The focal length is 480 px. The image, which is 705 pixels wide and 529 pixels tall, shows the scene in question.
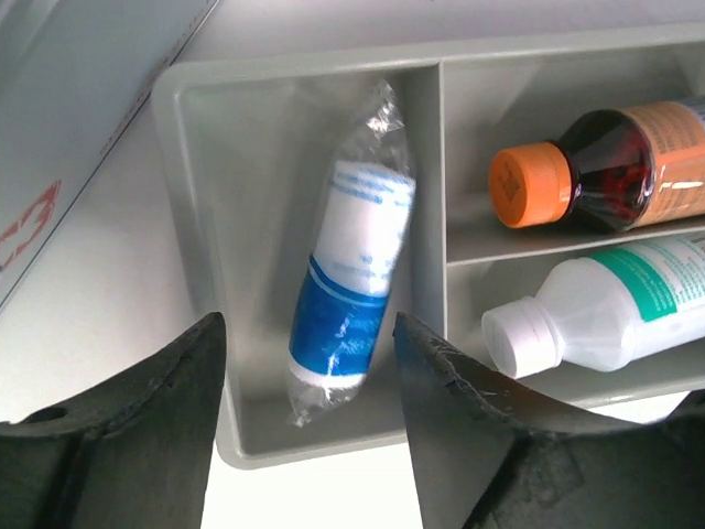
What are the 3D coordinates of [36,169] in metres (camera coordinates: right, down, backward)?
(-0.070, -0.021, -0.099)

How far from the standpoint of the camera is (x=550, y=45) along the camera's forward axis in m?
0.152

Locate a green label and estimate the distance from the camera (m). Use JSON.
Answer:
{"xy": [652, 289], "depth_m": 0.181}

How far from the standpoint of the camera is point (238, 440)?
6.82 inches

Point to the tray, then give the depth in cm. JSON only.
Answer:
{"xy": [308, 68], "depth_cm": 14.0}

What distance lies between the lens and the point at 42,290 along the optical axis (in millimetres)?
174

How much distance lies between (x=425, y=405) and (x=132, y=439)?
0.205 ft

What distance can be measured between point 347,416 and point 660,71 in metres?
0.188

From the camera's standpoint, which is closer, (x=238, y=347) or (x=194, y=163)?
(x=194, y=163)

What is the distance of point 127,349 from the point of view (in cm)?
18.8

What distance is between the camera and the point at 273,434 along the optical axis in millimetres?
185

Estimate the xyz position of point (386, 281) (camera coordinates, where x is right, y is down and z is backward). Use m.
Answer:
(0.011, 0.006, -0.168)

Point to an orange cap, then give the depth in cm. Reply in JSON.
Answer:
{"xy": [530, 185], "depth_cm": 16.4}

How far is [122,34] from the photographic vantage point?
0.093 m

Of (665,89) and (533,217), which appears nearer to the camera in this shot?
(533,217)

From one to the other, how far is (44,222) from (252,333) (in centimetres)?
8.8

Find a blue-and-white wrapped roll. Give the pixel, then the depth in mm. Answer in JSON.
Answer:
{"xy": [346, 266], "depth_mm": 161}

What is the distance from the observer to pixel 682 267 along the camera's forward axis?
0.184 m

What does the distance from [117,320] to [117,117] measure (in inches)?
3.36

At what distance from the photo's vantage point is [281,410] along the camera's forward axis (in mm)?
197

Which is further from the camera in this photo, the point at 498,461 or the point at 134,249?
the point at 134,249
